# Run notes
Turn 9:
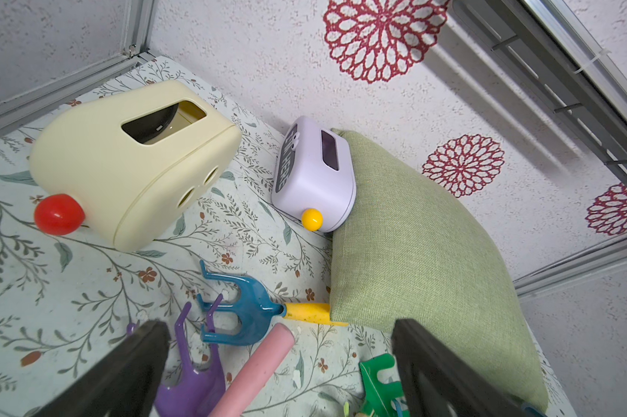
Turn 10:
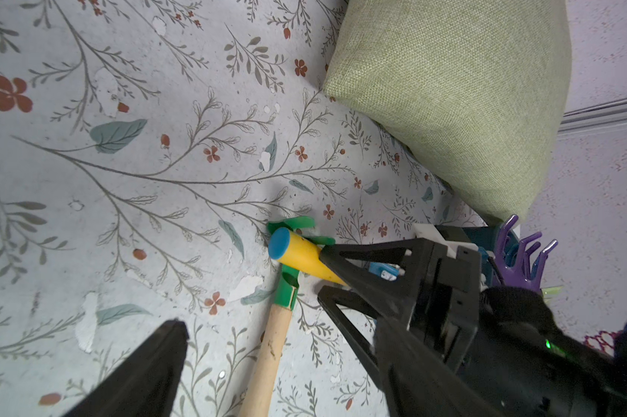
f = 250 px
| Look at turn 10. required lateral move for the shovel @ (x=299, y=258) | Right |
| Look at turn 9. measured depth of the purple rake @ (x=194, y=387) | 21.2 cm |
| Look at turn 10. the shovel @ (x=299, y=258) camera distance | 20.0 cm |
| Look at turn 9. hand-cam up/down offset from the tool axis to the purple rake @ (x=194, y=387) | Down: 14.7 cm |
